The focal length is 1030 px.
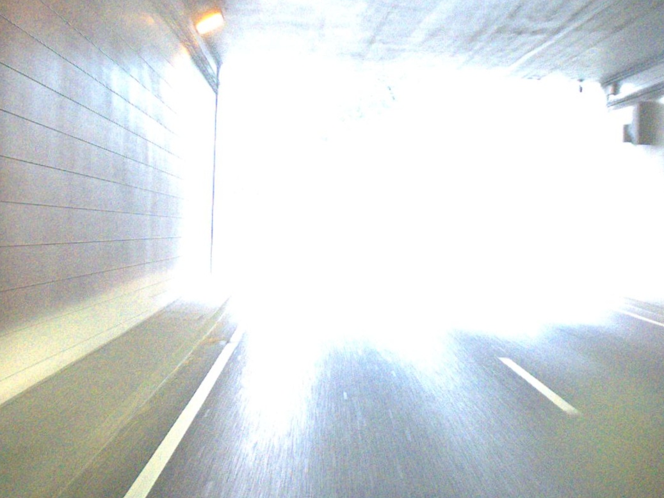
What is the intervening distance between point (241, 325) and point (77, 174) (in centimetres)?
581

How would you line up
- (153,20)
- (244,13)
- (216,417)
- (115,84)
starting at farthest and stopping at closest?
(244,13) > (153,20) > (115,84) > (216,417)

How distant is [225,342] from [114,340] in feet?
6.27

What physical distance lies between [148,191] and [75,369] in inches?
168

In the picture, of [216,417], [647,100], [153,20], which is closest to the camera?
[216,417]

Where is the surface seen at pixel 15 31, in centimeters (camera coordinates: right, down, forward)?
(-224, -148, 737)

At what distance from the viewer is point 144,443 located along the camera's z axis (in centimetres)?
715

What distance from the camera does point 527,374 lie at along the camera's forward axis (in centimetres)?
1018

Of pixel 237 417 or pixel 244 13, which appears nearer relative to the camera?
pixel 237 417

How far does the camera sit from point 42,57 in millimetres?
8046

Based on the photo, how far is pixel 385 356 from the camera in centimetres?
1157

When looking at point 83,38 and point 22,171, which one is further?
point 83,38

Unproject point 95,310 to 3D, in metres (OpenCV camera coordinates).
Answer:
(-2.33, 0.57, 10.26)

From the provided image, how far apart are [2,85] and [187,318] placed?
732cm

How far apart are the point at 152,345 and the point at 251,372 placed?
1387mm

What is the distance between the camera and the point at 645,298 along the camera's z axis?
1793cm

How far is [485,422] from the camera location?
25.5 ft

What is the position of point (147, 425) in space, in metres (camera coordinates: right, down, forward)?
(-1.37, 1.26, 7.79)

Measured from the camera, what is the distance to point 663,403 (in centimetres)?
874

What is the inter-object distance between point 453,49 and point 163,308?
8.43m

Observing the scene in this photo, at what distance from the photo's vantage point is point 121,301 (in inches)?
454

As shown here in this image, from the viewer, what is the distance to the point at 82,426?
6995mm

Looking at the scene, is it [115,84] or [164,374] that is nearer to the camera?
[164,374]
